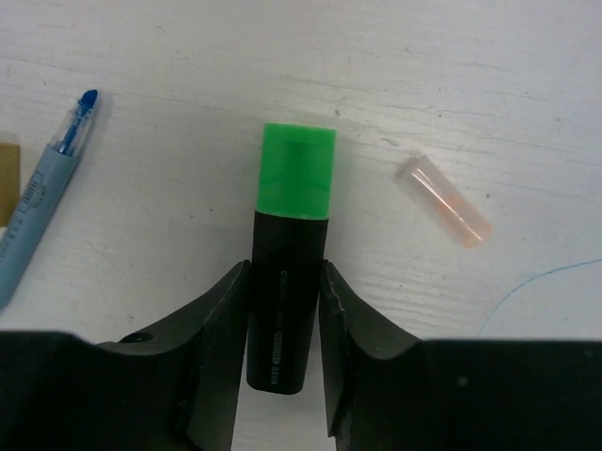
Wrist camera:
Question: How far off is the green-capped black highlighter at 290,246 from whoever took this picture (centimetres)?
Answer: It's roughly 13.1 cm from the lens.

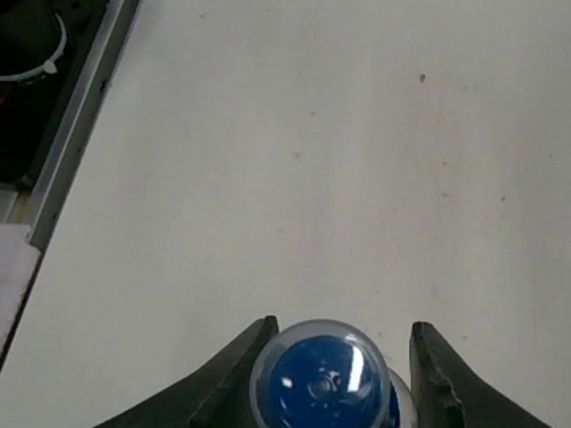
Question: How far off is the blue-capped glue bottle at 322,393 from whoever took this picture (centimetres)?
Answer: It's roughly 9.7 cm from the lens.

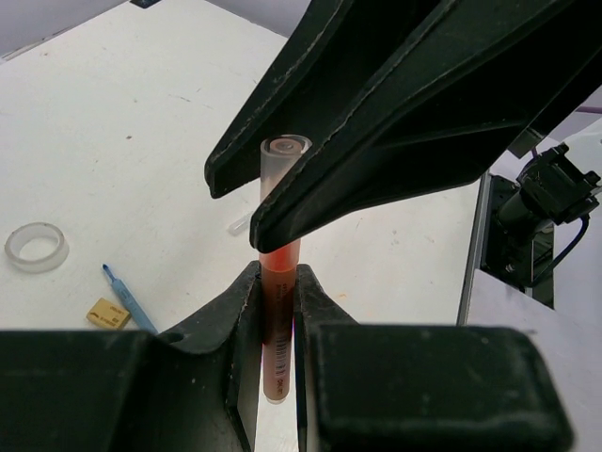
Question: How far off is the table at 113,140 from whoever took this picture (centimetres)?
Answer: It's roughly 47.9 cm from the lens.

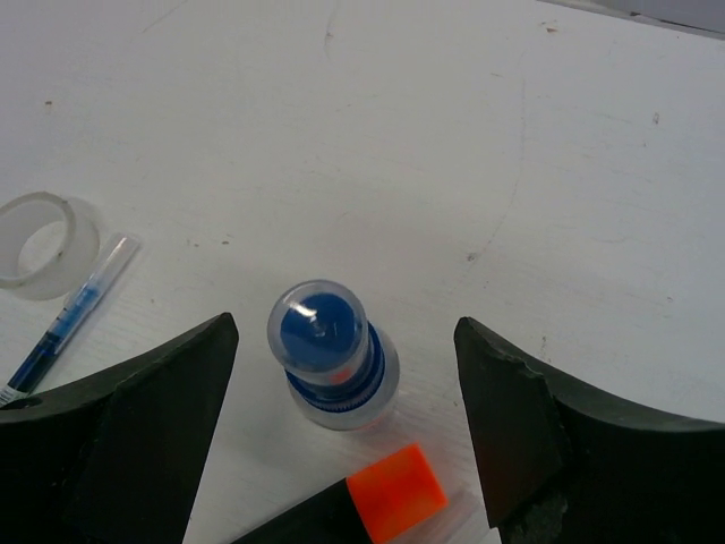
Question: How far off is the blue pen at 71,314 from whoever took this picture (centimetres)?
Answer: It's roughly 20.8 cm from the lens.

